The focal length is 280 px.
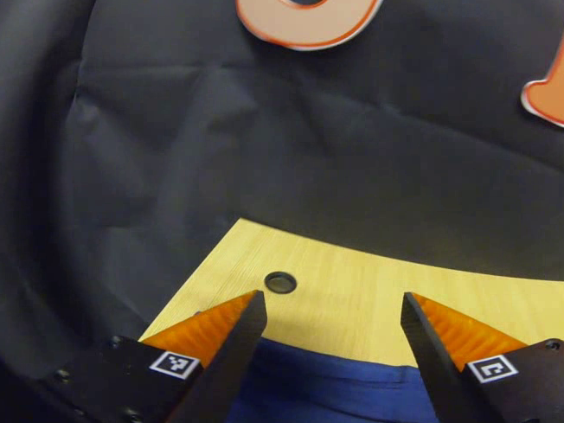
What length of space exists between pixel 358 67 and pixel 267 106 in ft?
0.553

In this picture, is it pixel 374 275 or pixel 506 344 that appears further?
pixel 374 275

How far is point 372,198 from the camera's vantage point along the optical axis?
46.4 centimetres

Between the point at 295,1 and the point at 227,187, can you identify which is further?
the point at 227,187

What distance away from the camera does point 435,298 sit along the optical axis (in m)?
0.457

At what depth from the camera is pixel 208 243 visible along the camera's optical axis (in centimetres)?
64.7

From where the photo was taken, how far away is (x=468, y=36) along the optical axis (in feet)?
0.732

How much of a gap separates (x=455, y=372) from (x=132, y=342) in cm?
12.3

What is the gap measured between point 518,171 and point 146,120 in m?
0.681

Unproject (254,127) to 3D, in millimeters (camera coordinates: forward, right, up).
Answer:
(461, -52, 163)

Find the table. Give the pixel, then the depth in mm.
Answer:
(372, 289), 480 mm

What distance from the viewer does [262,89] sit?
409 mm

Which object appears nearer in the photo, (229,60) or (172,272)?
(229,60)

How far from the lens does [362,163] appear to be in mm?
424

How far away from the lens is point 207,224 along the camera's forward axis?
2.064ft

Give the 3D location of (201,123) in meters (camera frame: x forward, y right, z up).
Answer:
(0.483, -0.159, 0.181)

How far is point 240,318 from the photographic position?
129 millimetres

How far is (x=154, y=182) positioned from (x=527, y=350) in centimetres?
63.8
